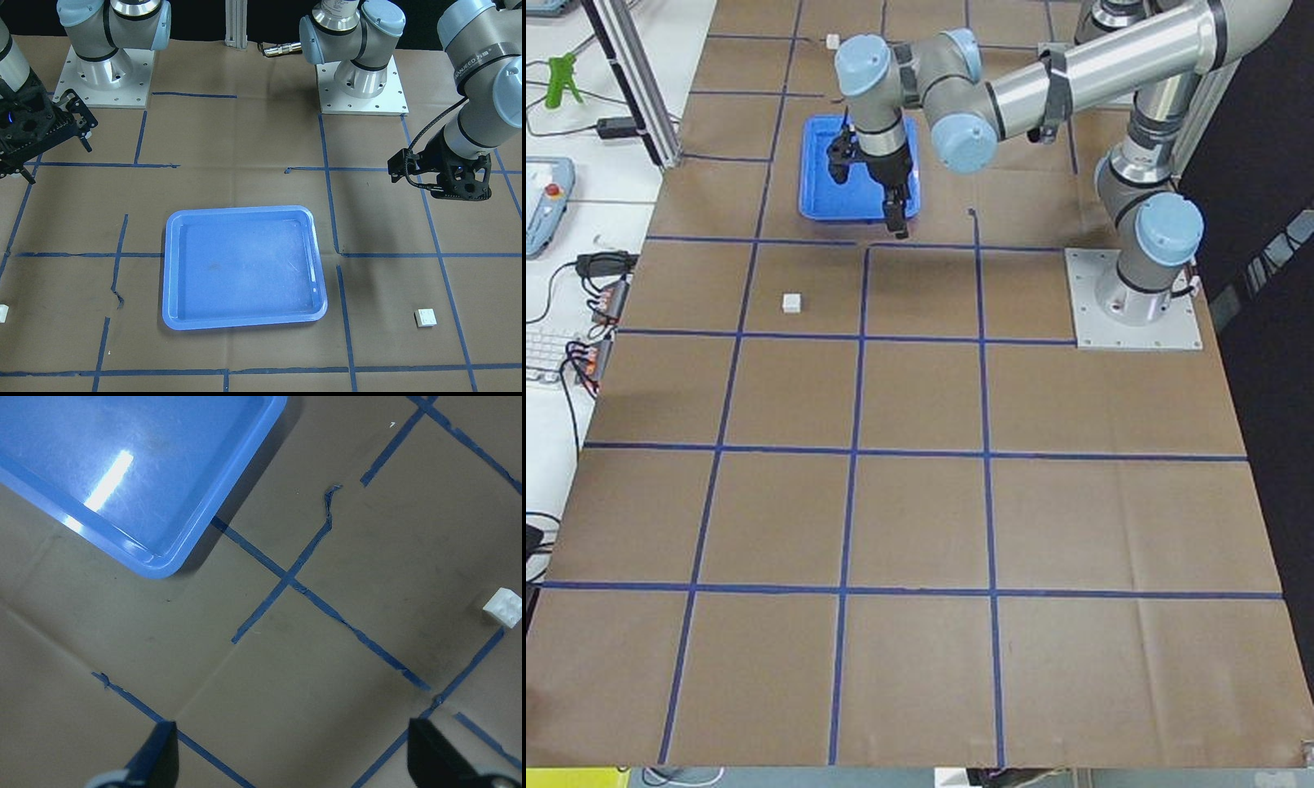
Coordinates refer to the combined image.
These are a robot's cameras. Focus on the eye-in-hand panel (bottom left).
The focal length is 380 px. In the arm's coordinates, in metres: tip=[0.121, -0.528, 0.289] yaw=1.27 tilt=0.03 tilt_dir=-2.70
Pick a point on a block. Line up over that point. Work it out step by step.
Block: pixel (504, 606)
Where the gripper would land: (277, 618)
Offset right in the picture ≈ 0.249 m
Offset up in the picture ≈ 0.013 m
Picture right, in the arm's axes = (cos(yaw), sin(yaw)) = (cos(1.27), sin(1.27)) = (0.296, 0.955)
Picture up, in the arm's axes = (-sin(yaw), cos(yaw)) = (-0.955, 0.296)
Move = offset right × picture right + offset up × picture up = 0.249 × (0.296, 0.955) + 0.013 × (-0.955, 0.296) = (0.061, 0.242) m
Goal = tip + move = (0.121, -0.528) + (0.061, 0.242) = (0.182, -0.286) m
Distance to move = √(0.061² + 0.242²) = 0.250 m
Lined up before the move (within 0.02 m)? 0.250 ≥ 0.02, so no
